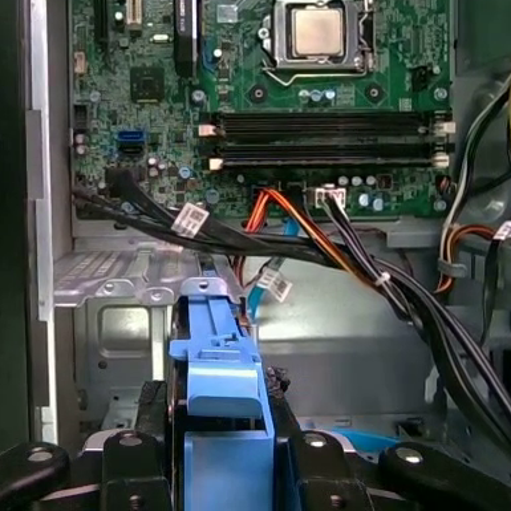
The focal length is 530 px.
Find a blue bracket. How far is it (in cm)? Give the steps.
Pixel: (231, 463)
Opposite edges: (187, 405), (267, 397)
Size in the image = √((267 − 187)² + (405 − 397)²) = 80 px
Real size ≈ 1.8 cm
Depth = focal length × real size ÷ size in the image = 530 × 1.8 ÷ 80 = 11.9 cm
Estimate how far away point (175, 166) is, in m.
0.337
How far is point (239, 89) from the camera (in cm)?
33.7
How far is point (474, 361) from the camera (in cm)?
26.1
